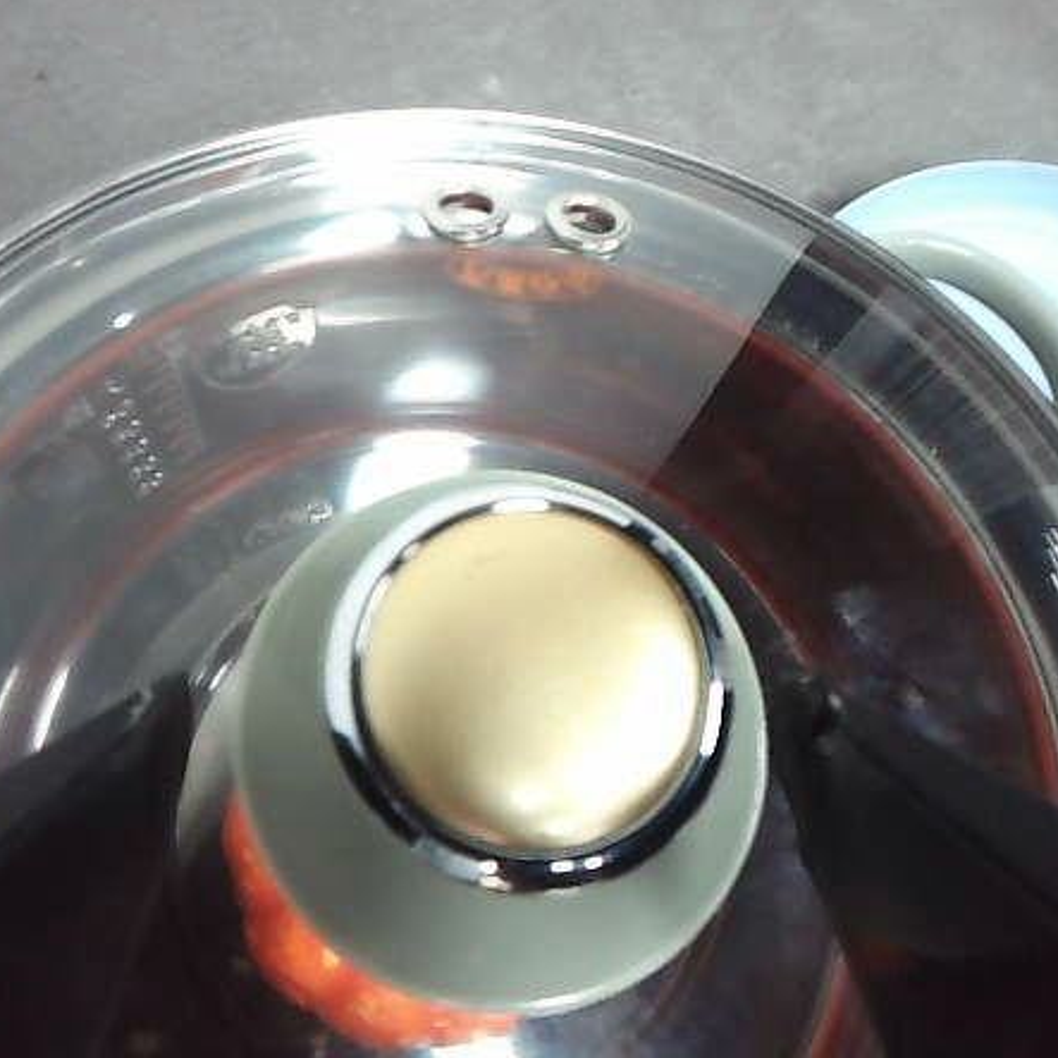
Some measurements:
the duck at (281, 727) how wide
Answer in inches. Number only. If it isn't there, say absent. absent
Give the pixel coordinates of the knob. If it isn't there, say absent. (529, 736)
